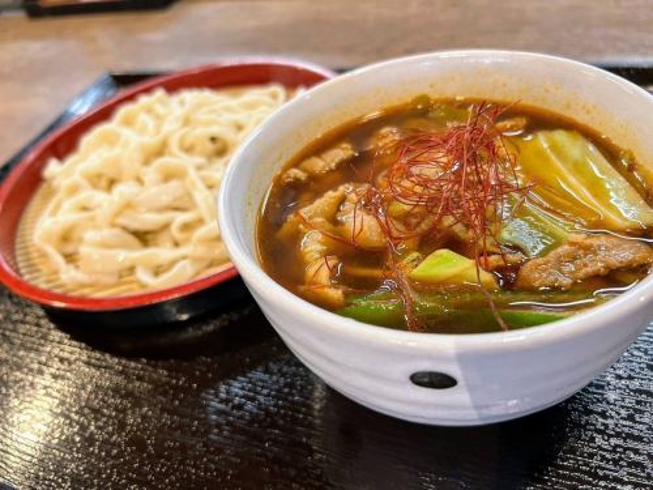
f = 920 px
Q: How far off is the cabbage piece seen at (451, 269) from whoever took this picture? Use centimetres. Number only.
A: 29.9
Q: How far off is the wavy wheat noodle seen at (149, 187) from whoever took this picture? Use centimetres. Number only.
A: 48.0
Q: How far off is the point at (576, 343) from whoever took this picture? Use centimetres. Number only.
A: 25.1
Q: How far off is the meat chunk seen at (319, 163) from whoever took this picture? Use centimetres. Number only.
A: 35.9
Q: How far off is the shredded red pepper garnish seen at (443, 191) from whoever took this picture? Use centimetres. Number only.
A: 33.1
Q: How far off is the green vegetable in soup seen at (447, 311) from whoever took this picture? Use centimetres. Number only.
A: 29.1
